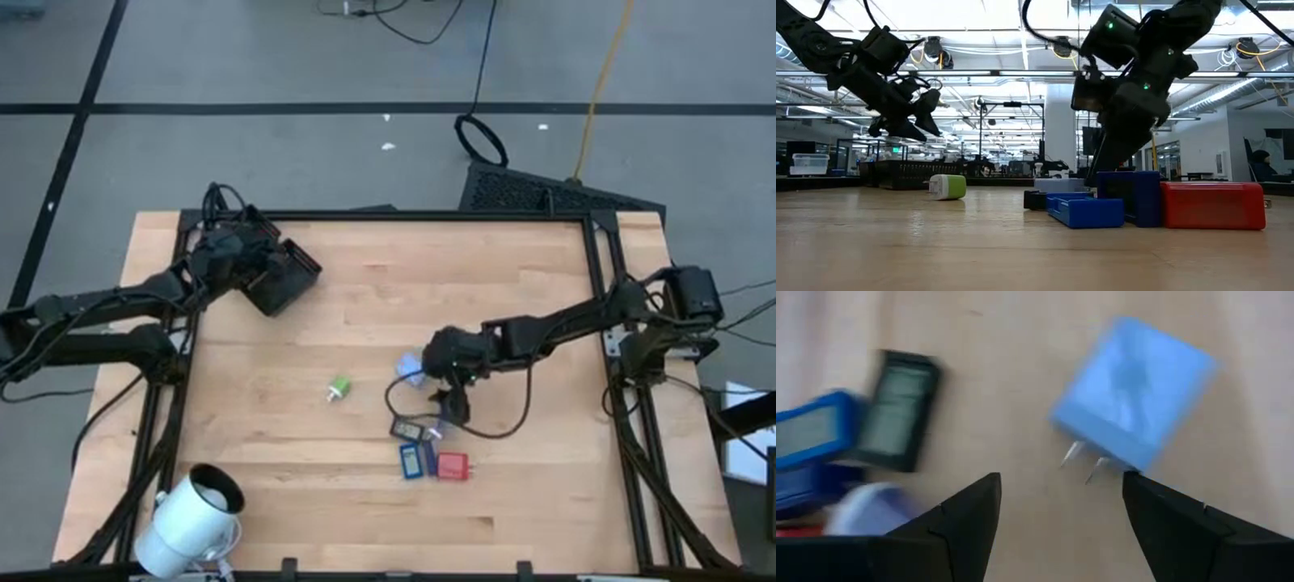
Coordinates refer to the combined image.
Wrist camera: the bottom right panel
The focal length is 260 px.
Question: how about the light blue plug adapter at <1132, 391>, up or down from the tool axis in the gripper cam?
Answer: up

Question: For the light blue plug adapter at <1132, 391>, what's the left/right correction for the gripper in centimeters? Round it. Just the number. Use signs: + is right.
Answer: +3

